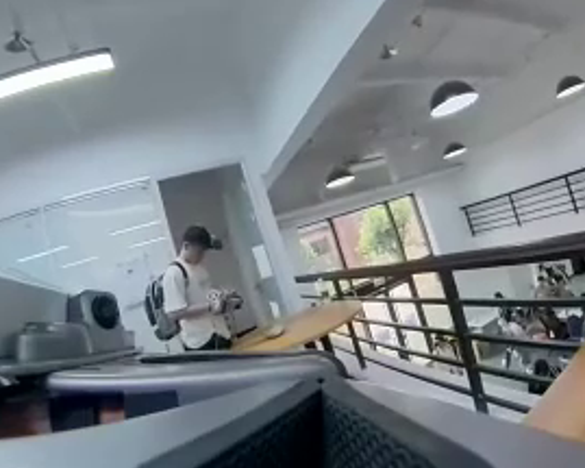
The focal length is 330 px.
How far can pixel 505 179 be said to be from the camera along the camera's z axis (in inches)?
205.68

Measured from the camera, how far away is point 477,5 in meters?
2.830

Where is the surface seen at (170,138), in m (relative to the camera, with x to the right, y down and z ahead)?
(-1.052, -0.813, 2.713)

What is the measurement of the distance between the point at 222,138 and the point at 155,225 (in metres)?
0.937

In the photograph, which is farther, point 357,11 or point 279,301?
point 279,301

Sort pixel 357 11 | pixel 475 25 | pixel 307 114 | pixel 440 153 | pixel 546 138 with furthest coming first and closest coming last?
1. pixel 440 153
2. pixel 546 138
3. pixel 475 25
4. pixel 307 114
5. pixel 357 11

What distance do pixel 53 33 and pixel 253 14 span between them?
149.0 cm

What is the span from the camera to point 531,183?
4.759 metres

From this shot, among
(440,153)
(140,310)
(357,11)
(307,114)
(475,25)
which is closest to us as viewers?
(357,11)

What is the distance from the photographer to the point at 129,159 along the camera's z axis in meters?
2.611

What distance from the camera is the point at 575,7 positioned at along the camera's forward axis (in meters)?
2.838

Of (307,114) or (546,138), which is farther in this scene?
(546,138)

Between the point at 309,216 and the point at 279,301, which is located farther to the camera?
the point at 309,216

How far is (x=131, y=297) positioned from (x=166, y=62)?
2004 mm

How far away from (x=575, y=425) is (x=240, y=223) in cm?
279.3

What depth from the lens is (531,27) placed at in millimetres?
3215

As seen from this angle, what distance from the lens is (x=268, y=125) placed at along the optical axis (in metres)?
2.550

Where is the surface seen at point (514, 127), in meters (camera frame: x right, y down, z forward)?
(3.785, -1.839, 4.779)

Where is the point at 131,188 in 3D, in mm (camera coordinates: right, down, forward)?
(-1316, -366, 2571)

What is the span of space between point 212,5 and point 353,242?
445.1 cm

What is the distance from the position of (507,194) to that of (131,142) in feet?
18.852

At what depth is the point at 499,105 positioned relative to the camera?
15.661 feet

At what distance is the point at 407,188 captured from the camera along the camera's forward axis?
589.7 cm
